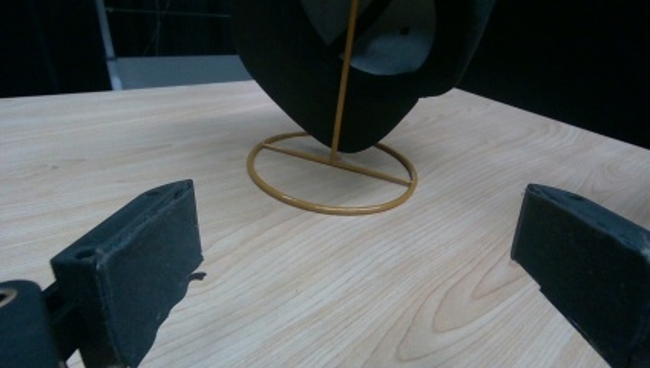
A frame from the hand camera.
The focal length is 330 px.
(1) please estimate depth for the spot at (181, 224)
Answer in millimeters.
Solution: 80 millimeters
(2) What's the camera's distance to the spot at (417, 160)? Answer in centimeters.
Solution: 34.7 centimeters
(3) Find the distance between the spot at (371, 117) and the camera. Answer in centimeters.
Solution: 28.0 centimeters
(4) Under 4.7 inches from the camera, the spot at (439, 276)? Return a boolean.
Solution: false
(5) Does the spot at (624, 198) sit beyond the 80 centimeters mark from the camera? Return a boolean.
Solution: false
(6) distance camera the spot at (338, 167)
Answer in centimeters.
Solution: 31.4 centimeters
